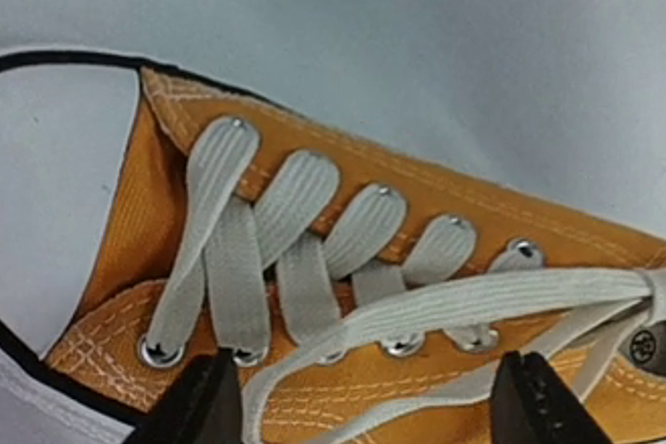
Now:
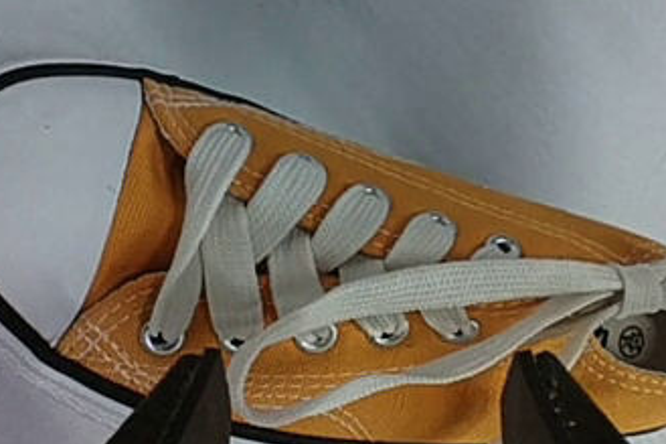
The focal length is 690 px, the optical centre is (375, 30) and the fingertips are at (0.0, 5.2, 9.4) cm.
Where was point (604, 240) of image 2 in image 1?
[626, 243]
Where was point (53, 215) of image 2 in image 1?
[42, 216]
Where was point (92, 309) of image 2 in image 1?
[84, 319]
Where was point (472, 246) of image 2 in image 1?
[493, 251]
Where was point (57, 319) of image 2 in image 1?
[46, 329]
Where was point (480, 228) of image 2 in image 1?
[501, 231]
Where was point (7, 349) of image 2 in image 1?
out of view
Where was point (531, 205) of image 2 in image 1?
[552, 206]
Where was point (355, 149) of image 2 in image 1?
[368, 146]
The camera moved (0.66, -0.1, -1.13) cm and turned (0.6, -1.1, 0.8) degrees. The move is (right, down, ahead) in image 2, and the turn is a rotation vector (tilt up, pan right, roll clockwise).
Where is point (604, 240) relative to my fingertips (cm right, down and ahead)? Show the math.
Same point in image 1: (626, 243)
Lens distortion: too large to triangulate
Depth: about 16.4 cm
Right of the camera: about 5.8 cm
Down from the camera: about 5.3 cm
From the fingertips = (right, down, depth) - fingertips = (5.8, 5.3, 16.4) - (0.0, 5.2, 9.4) = (5.8, 0.1, 7.0) cm
If I closed now, would that point be between the fingertips? no
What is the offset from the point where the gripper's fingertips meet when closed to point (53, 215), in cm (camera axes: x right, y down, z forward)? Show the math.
Same point in image 1: (42, 216)
Lens distortion: noticeable, but triangulation still works here
Without the rotation = (42, 216) rotated by (-0.6, 1.1, -0.8) degrees = (60, 227)
Shift in y = 227 - 215 = 12 px
Pixels from centre = 227 - 30 = 197 px
Depth = (focal length * move down - pixels from centre * move ahead) / shift = (690 * (-0.1) - 197 * (-1.13)) / 12 = (-69 - (-222.61)) / 12 = 153.61 / 12 = 12.8 cm
Right of the camera: about -6.6 cm
Down from the camera: about 3.8 cm
From the fingertips = (right, down, depth) - fingertips = (-6.6, 3.8, 12.8) - (0.0, 5.2, 9.4) = (-6.6, -1.4, 3.4) cm
If I closed now, would that point be between the fingertips? no
